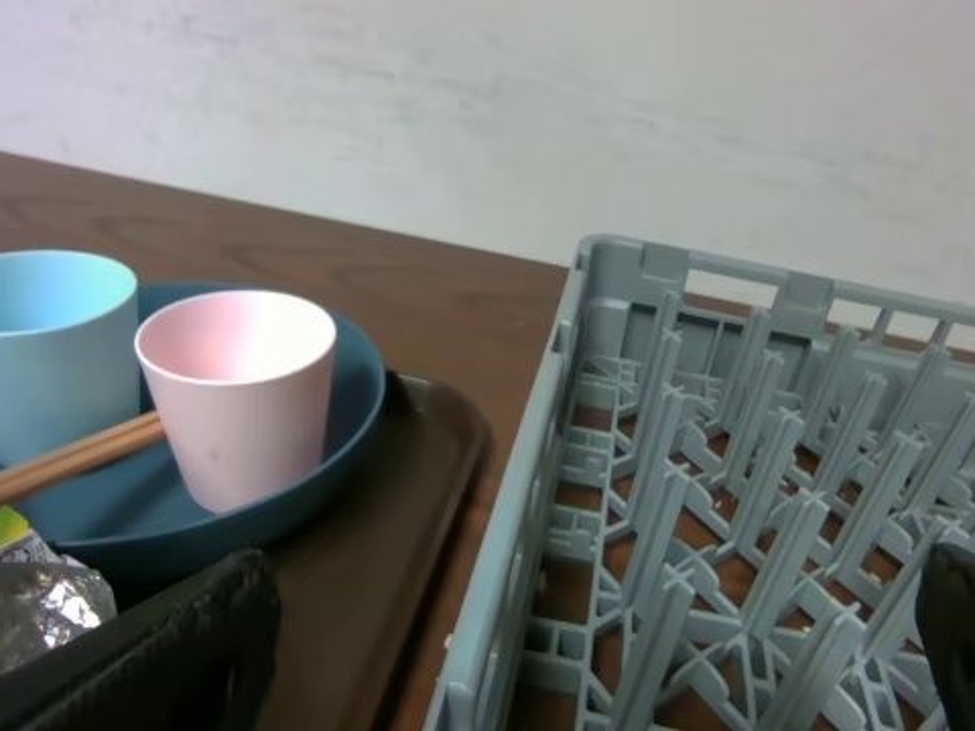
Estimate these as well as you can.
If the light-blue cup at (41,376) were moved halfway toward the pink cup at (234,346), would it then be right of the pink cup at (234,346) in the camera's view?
no
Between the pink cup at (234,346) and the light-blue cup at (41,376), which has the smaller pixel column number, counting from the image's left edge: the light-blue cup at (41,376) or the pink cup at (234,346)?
the light-blue cup
